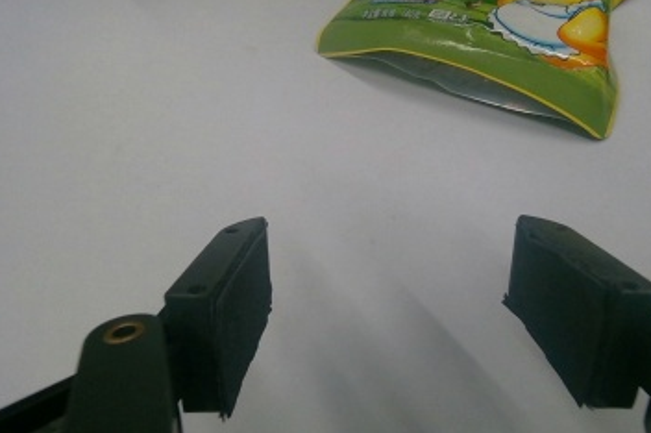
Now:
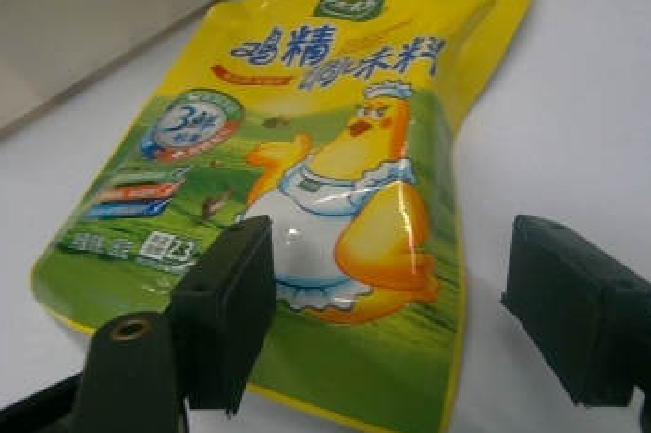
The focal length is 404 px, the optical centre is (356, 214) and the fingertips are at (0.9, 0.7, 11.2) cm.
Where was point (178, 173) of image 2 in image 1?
out of view
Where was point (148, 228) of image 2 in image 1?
[430, 7]
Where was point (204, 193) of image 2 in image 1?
out of view
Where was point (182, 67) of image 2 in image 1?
out of view
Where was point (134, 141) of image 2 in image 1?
out of view
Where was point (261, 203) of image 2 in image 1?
[507, 6]
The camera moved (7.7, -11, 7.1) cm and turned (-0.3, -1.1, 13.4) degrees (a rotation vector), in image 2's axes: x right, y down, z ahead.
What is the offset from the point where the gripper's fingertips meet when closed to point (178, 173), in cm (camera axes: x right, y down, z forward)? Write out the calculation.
Match in image 1: out of view, so can't triangulate
Depth by eye ≈ 13.3 cm
Right of the camera = (x - centre x) · depth / focal length = (178 - 356) · 13.3 / 404 = -5.9 cm
Down from the camera = (y - centre y) · depth / focal length = (173 - 214) · 13.3 / 404 = -1.3 cm
Offset = (right, down, depth) - fingertips = (-5.9, -1.3, 13.3) - (0.9, 0.7, 11.2) = (-6.8, -2.0, 2.1) cm
If I closed now, would that point be between the fingertips? no
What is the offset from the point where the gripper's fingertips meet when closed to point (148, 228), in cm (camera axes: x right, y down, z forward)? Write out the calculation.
Match in image 1: (430, 7)
Lens distortion: small
With the camera's turn undone = (430, 7) rotated by (0.3, 1.1, -13.4) degrees = (388, -9)
Shift in x = 388 - 148 = 240 px
Pixels from centre = 388 - 356 = 32 px
Depth = (focal length · move right - pixels from centre · move ahead) / shift = (404 · 7.7 - 32 · 7.1) / 240 = (3110.8 - 227.2) / 240 = 2883.6 / 240 = 12.0 cm
Right of the camera = (x - centre x) · depth / focal length = (148 - 356) · 12.0 / 404 = -6.2 cm
Down from the camera = (y - centre y) · depth / focal length = (228 - 214) · 12.0 / 404 = 0.4 cm
Offset = (right, down, depth) - fingertips = (-6.2, 0.4, 12.0) - (0.9, 0.7, 11.2) = (-7.1, -0.3, 0.8) cm
If I closed now, would that point be between the fingertips? no
